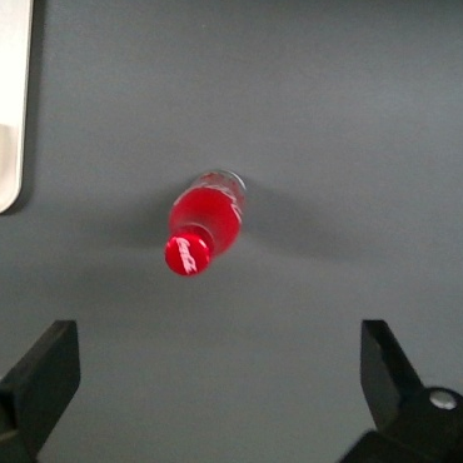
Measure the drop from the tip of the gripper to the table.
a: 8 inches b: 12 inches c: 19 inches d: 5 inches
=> b
